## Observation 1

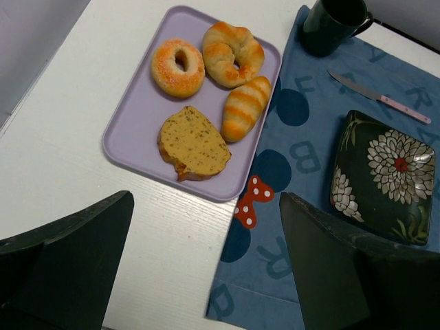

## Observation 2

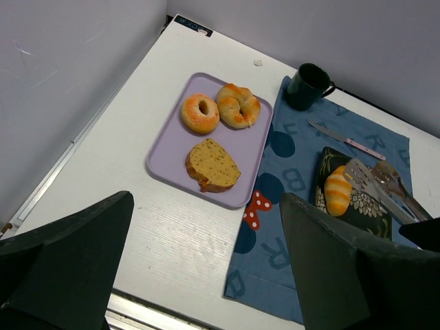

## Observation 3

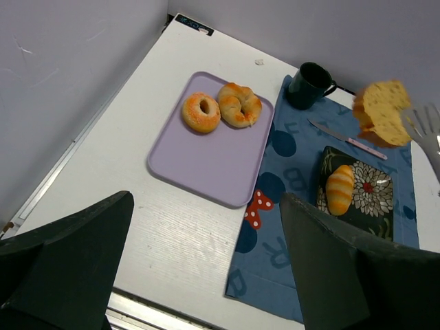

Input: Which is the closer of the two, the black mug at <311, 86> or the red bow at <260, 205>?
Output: the red bow
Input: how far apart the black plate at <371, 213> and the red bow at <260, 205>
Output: 27.0 cm
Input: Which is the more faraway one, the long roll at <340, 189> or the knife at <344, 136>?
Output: the knife
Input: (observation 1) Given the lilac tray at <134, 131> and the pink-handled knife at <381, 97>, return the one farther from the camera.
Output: the pink-handled knife
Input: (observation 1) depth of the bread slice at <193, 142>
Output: 39.8 cm
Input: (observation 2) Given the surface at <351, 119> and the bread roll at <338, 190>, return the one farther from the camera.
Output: the surface at <351, 119>
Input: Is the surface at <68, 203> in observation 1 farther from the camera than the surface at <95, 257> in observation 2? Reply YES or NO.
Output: YES
